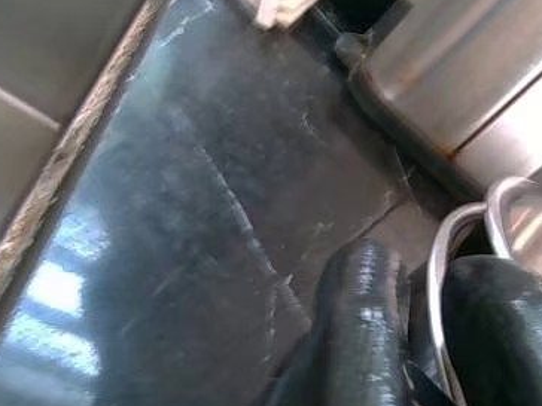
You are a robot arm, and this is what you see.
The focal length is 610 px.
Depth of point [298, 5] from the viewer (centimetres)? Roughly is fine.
Estimated at 27 cm.
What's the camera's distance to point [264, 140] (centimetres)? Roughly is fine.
About 20 cm from the camera.
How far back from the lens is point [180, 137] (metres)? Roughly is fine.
It's roughly 0.17 m from the lens.
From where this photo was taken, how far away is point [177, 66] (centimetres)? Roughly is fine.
About 19 cm.
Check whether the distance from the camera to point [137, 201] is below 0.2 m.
Yep
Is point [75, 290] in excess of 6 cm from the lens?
Yep
